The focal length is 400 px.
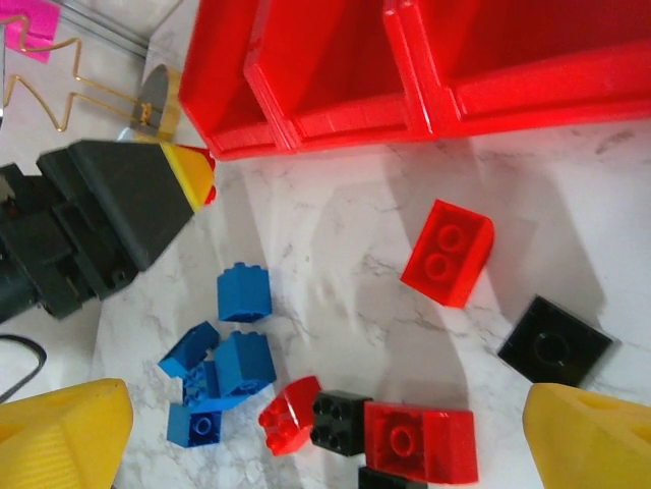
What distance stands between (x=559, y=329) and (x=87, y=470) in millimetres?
163

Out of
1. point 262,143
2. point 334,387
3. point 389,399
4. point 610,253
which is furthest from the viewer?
point 262,143

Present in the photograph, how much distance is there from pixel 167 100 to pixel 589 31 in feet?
1.65

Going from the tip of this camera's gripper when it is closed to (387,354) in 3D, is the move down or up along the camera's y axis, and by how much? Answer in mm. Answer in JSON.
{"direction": "down", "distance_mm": 28}

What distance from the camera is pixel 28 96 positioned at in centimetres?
65.3

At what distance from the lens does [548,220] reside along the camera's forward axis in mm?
191

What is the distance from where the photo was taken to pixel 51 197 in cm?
16.7

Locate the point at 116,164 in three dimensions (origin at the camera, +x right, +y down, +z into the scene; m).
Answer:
(-0.087, -0.035, 0.166)

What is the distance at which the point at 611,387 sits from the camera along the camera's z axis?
16.2 centimetres

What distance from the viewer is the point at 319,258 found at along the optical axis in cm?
29.9

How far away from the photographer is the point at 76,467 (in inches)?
2.97

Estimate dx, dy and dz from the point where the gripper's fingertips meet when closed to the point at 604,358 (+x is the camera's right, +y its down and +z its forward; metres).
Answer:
(0.105, 0.006, 0.057)

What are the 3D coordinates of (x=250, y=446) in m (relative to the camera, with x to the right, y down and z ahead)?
(-0.059, 0.158, 0.316)

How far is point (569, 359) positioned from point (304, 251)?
0.20 meters

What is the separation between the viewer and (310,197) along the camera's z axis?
1.050 feet

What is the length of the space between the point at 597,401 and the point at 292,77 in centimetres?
25.7

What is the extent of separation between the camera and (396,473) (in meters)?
0.20

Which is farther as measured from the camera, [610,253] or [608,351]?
[610,253]

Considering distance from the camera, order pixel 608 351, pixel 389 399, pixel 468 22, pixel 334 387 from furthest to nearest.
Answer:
pixel 334 387 > pixel 389 399 > pixel 468 22 > pixel 608 351

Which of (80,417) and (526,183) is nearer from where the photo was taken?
(80,417)

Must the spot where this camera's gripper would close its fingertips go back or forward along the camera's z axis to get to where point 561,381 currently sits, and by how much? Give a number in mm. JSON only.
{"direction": "forward", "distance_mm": 62}

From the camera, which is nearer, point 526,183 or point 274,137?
point 526,183

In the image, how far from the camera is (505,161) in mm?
211

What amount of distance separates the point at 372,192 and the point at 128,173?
0.16m

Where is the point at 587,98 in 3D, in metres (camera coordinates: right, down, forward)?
(0.103, -0.059, 0.156)

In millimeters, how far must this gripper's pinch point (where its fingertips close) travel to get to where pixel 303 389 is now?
187

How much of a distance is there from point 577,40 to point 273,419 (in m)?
0.28
